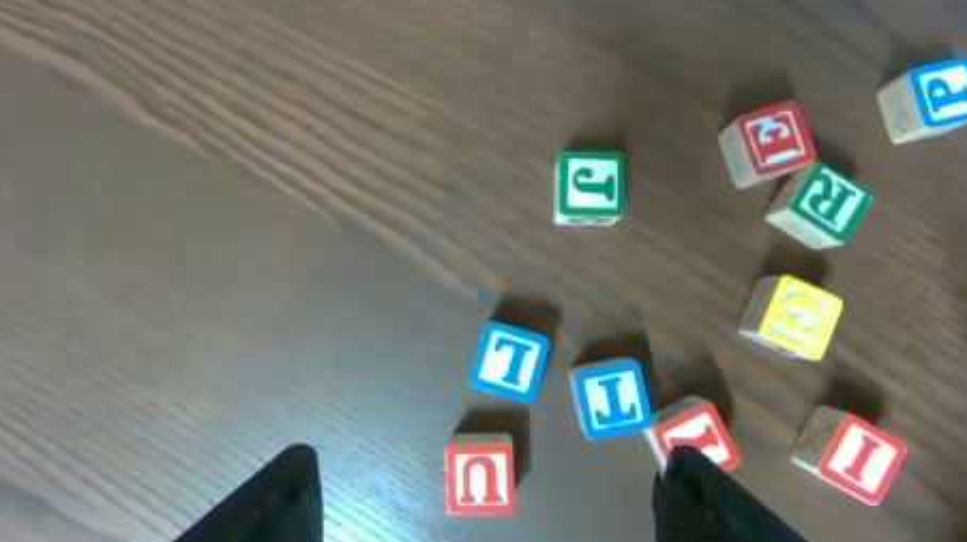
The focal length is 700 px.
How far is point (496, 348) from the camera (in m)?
0.314
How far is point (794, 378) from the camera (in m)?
0.338
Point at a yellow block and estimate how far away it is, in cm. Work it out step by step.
Pixel: (794, 313)
Edge pixels: (749, 299), (832, 333)
Size in the image = √((832 - 749)² + (333 - 299)²) = 90 px
True size ≈ 3.9 cm
Depth = focal length × true size / size in the image = 700 × 3.9 / 90 = 30.3 cm
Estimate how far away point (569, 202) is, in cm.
32.1
